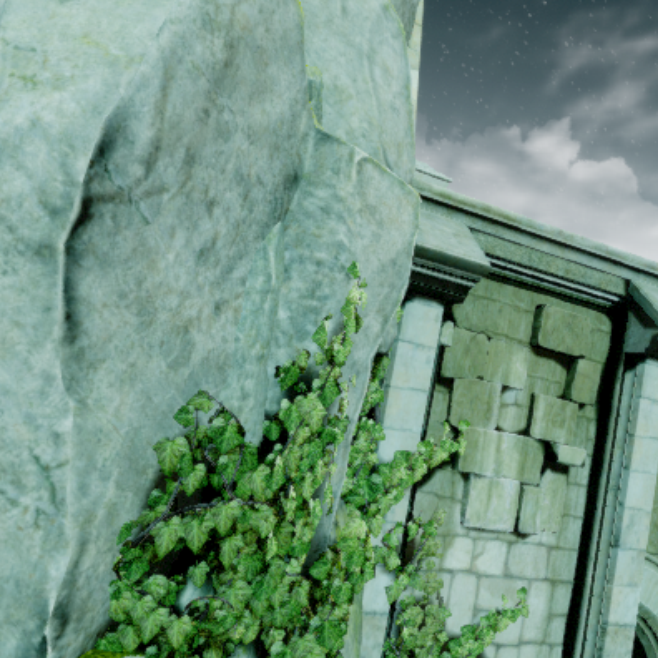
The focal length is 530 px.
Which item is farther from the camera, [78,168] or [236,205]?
[236,205]

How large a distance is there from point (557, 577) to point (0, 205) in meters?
7.34

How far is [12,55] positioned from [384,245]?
7.89 feet

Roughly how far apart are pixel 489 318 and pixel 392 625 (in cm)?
368

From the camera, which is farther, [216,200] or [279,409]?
[279,409]

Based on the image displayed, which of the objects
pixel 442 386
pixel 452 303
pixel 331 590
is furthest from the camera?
pixel 442 386

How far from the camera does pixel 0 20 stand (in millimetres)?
2314

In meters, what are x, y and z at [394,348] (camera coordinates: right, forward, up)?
(0.67, 5.64, -0.20)

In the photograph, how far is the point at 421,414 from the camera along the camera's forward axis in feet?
18.8

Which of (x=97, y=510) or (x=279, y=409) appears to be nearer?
(x=97, y=510)

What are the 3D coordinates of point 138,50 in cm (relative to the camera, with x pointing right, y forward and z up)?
(-87, 235, 127)

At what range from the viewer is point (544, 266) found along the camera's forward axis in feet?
21.6

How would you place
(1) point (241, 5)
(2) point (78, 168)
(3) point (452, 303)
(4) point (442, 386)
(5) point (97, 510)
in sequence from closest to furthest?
1. (2) point (78, 168)
2. (5) point (97, 510)
3. (1) point (241, 5)
4. (3) point (452, 303)
5. (4) point (442, 386)

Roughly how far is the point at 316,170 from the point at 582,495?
582cm

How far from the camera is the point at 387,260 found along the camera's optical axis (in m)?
3.77

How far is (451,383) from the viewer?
634cm

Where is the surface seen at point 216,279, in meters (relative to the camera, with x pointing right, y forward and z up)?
(-0.66, 3.08, 0.29)

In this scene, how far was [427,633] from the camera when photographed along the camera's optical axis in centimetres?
610

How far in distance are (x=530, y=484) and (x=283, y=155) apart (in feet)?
17.5

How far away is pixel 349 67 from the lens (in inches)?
178

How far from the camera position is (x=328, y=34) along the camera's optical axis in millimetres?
4433

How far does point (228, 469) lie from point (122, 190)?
154 cm

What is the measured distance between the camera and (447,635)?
633 centimetres
